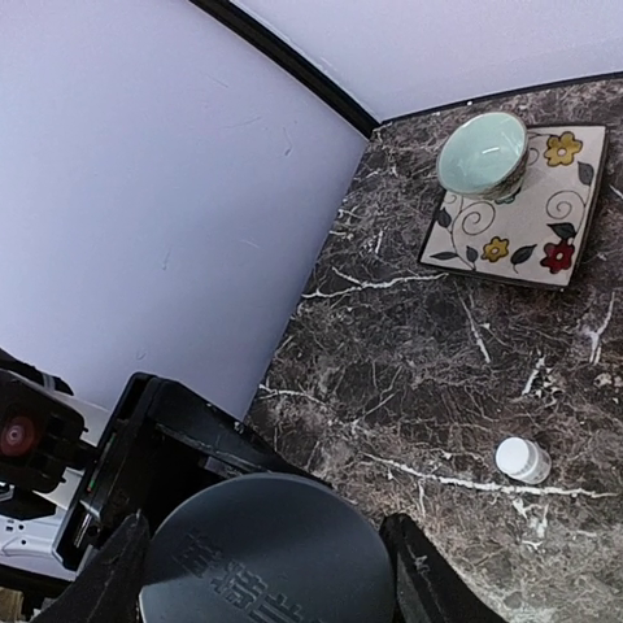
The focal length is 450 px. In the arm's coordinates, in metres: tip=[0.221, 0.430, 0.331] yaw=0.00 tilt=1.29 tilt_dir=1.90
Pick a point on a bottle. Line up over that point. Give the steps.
Bottle: pixel (525, 461)
Going straight down, the gripper lands at: (577, 552)
Gap right in the image ≈ -0.011 m
Gap up in the image ≈ 0.077 m
Image right, in the arm's axes = (cos(yaw), sin(yaw)) = (cos(0.00), sin(0.00)) = (1.000, 0.000)
Image up, in the arm's axes = (-sin(yaw), cos(yaw)) = (0.000, 1.000)
Move = gap right * image right + gap up * image up = -0.011 * (1.000, 0.000) + 0.077 * (0.000, 1.000) = (-0.011, 0.077) m
Goal = tip + move = (0.221, 0.430) + (-0.011, 0.077) = (0.210, 0.507) m
Distance to move = sqrt((-0.011)^2 + 0.077^2) = 0.078 m
Lined up before moving (within 0.02 m)? 0.078 >= 0.02, so no
